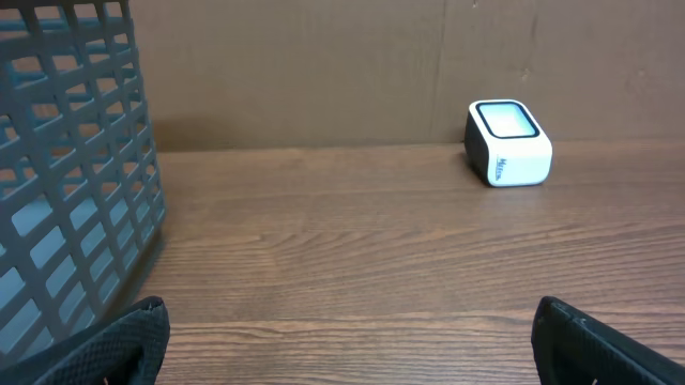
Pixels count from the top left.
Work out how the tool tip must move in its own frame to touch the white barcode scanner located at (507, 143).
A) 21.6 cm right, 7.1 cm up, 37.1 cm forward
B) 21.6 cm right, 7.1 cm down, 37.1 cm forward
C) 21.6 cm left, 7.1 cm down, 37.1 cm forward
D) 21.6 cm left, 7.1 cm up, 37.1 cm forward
B
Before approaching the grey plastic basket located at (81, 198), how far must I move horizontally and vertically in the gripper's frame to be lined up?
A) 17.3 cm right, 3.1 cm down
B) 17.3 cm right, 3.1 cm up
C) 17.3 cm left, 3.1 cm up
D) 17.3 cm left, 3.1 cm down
D
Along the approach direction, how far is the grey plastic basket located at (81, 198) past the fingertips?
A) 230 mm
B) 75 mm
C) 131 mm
C
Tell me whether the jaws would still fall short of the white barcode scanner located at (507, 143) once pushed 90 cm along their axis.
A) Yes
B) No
B
